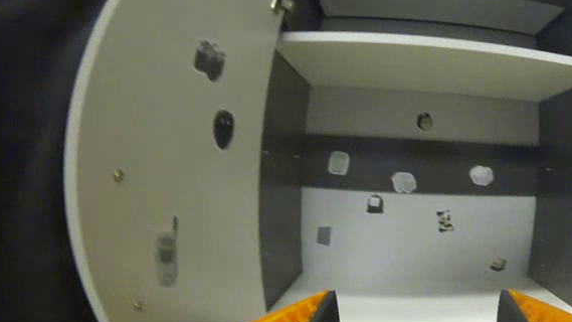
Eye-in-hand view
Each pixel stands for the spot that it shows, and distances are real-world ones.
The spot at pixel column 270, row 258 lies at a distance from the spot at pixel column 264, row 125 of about 23 cm.
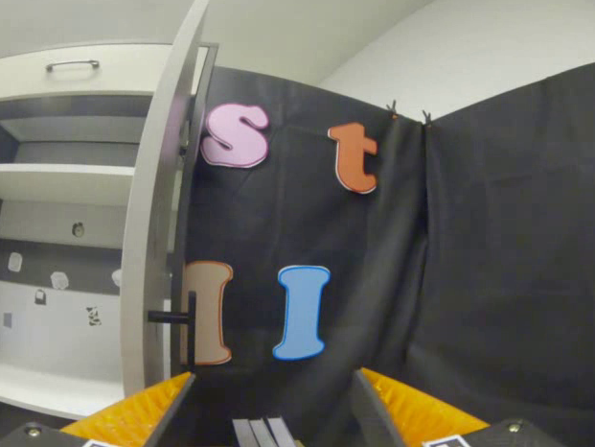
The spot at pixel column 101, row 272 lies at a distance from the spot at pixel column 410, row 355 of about 84 cm.
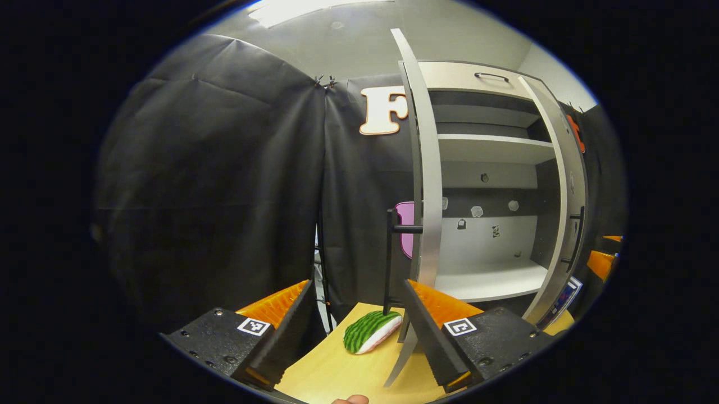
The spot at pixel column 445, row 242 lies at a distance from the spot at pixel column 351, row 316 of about 56 cm.
